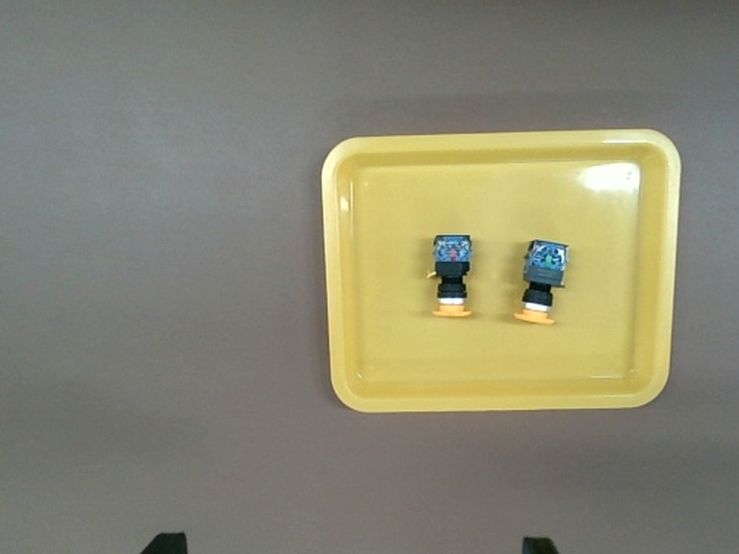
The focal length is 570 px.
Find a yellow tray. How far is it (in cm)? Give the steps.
Position in the image: (350, 282)
Edges: (326, 275), (675, 267)
Apparent size = sqrt((675 - 326)^2 + (275 - 267)^2) = 349 px
True size ≈ 33.1 cm
Depth = focal length * true size / apparent size = 570 * 33.1 / 349 = 54.1 cm
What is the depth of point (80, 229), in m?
0.574
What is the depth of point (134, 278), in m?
0.580
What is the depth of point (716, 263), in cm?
55.7
